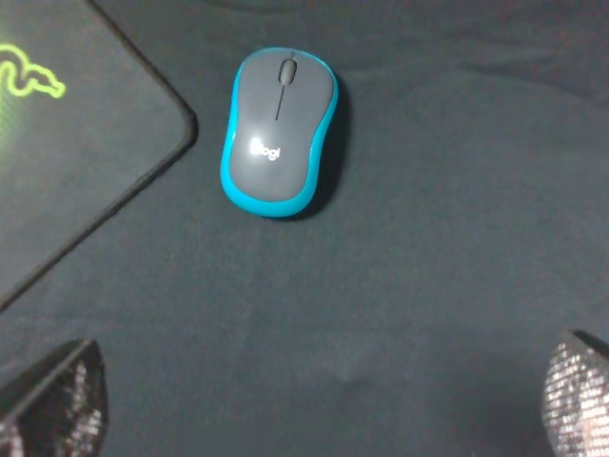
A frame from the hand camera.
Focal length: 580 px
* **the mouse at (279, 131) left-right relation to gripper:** Left
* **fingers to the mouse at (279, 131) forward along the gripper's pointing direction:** 20.5 cm
